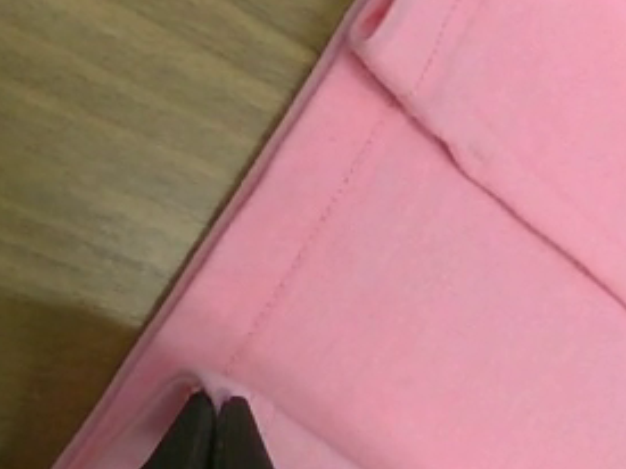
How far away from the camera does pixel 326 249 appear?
0.631 ft

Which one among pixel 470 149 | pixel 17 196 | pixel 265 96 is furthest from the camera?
pixel 470 149

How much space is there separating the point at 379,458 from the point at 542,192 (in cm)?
7.4

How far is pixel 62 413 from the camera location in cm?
17.2

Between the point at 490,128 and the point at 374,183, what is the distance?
0.03m

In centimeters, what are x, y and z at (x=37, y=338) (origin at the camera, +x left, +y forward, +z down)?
(5.4, 16.9, 2.0)

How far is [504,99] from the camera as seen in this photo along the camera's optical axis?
0.682 ft

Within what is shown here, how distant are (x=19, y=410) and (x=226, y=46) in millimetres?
83

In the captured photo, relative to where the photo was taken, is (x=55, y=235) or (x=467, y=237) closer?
(x=55, y=235)

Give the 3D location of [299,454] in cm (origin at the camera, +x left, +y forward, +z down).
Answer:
(0.3, 19.6, 4.9)

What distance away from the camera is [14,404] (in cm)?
16.8

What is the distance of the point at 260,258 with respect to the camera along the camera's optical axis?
0.607ft

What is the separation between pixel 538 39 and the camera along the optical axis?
0.21 meters

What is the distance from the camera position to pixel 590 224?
0.736 ft

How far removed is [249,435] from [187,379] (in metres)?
0.06

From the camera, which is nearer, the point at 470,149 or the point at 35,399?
the point at 35,399

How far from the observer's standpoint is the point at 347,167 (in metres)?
0.19

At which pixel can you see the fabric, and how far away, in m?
(613,274), 0.230 m
